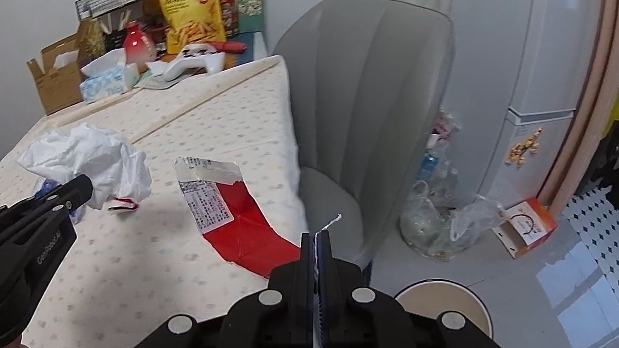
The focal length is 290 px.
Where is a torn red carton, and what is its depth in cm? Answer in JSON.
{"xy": [230, 219], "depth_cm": 13.6}
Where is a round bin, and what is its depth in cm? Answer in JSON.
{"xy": [428, 298], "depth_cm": 56.8}
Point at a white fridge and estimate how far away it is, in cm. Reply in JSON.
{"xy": [525, 13], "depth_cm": 60.2}
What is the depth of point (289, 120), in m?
0.469
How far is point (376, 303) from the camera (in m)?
0.073
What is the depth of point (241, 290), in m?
0.226
